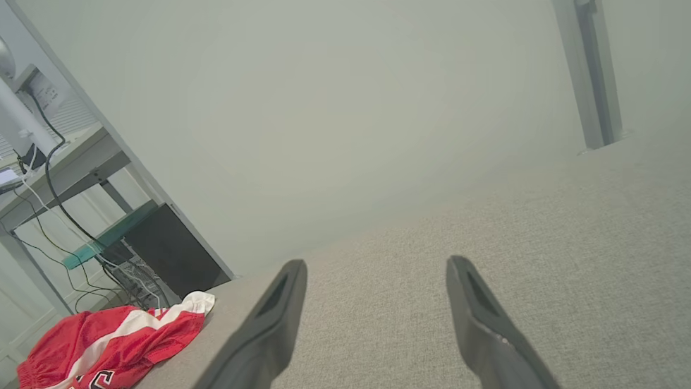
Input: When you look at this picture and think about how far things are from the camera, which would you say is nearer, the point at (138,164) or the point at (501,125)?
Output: point at (501,125)
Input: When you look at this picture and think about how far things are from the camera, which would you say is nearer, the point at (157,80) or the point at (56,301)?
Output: point at (157,80)
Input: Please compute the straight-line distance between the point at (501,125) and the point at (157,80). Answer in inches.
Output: 28.6
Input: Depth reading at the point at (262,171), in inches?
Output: 33.3
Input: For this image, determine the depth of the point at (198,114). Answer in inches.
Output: 32.4
